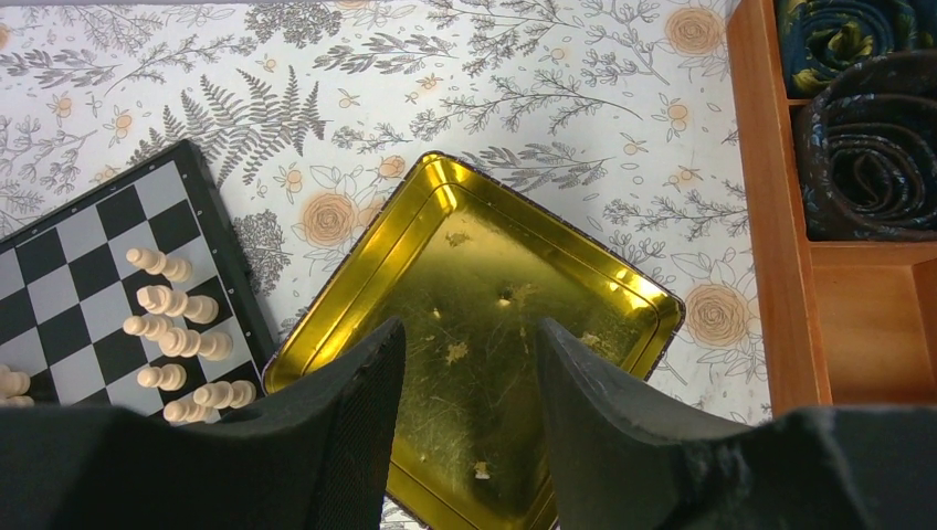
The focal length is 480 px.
How far left/right must the TCP travel to sit in line with the small tan pawn @ 164,378? No need to be exact. Tell me briefly. Approximately 19 centimeters to the left.
Give me the fingertip distance to the small black-and-grey checkered chessboard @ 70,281. No need to be exact. Tell me briefly. Around 33 centimeters, I'd say.
How far must I push the gripper forward so the fingertips line up with the shiny gold tin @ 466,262? No need to be exact. Tell me briefly. 12 centimeters or so.
How far forward along the gripper's pointing direction does the small tan pawn @ 164,378 sit relative to the gripper's fingertips? No need to be exact. Tell me briefly. Something like 5 centimeters.
